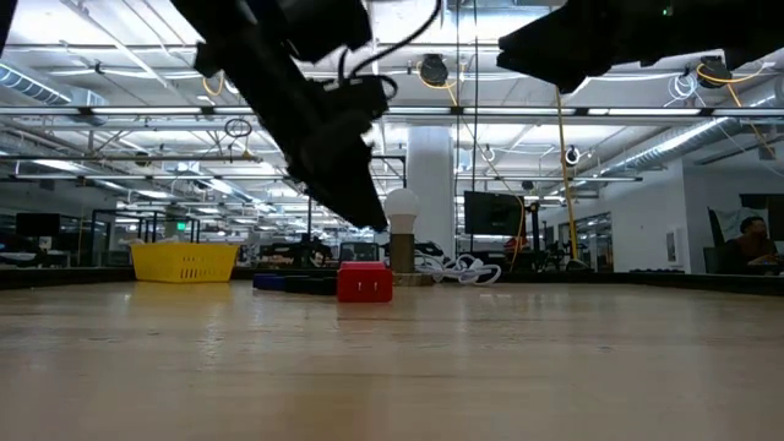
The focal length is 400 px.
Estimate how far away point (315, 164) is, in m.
0.283
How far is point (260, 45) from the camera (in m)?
0.334
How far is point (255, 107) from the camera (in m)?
0.348
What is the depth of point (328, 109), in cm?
34.8
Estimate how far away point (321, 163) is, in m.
0.284
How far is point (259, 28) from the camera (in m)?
0.336
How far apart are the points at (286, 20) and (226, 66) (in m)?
0.065
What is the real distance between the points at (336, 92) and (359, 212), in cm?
11.1
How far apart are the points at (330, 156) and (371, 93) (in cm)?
10.8
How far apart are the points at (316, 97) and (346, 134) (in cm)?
9.0
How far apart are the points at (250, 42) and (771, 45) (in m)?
0.460
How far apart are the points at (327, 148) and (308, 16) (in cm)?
13.1
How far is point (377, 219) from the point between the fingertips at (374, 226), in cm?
4.3
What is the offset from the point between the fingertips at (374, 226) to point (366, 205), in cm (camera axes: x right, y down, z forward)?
-0.4, -1.8, -5.0
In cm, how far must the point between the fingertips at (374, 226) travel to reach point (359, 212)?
5.3
